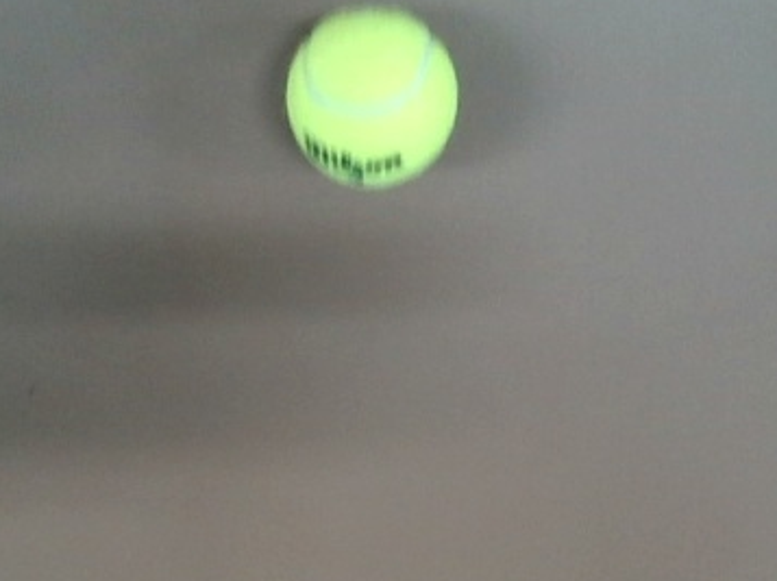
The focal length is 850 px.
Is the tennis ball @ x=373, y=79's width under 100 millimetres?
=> yes
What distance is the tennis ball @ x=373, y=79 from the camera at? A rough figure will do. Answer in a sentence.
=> Seen from the camera, the tennis ball @ x=373, y=79 lies at a depth of 0.31 metres.
